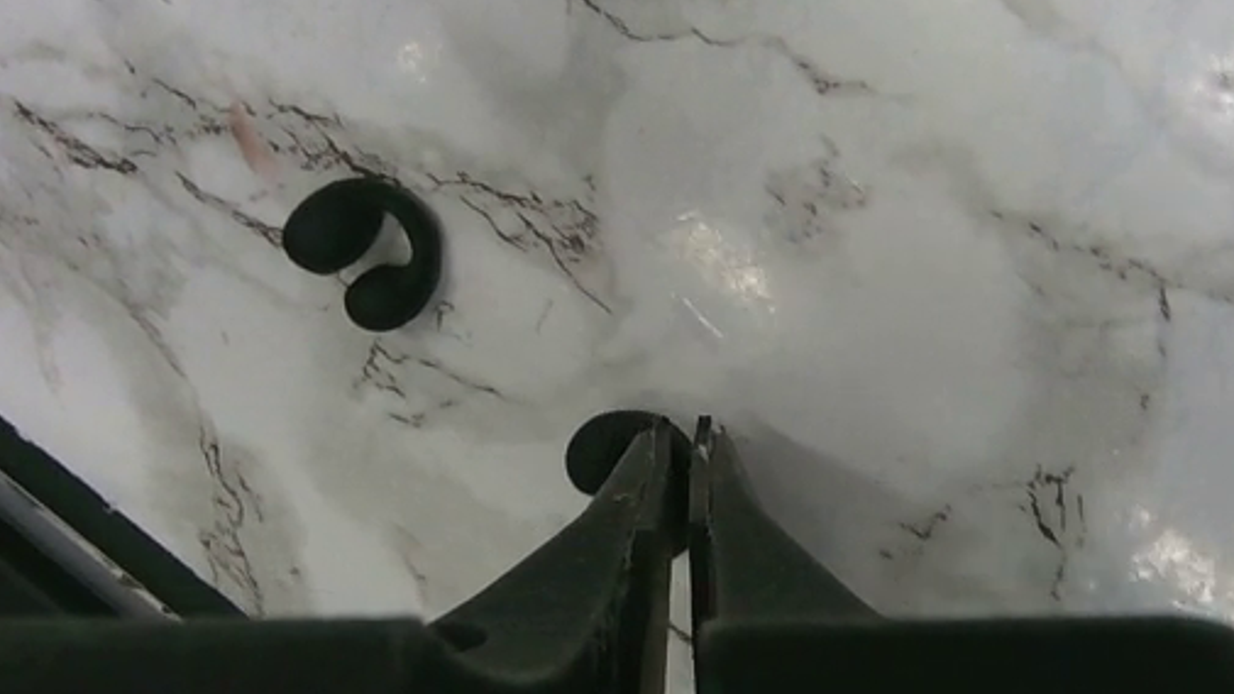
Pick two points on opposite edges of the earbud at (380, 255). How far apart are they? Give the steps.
True size ≈ 2.6 cm
Edges: (318, 194), (427, 302)
Size in pixels = √((427 - 318)² + (302 - 194)²) = 153 px
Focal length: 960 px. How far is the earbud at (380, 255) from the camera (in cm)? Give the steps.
Distance = focal length · true size / size in pixels = 960 · 2.6 / 153 = 16.3 cm
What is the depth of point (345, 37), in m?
0.166
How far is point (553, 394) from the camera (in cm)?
17.0
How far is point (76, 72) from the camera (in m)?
0.183
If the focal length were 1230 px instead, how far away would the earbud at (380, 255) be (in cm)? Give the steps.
Distance = focal length · true size / size in pixels = 1230 · 2.6 / 153 = 20.9 cm
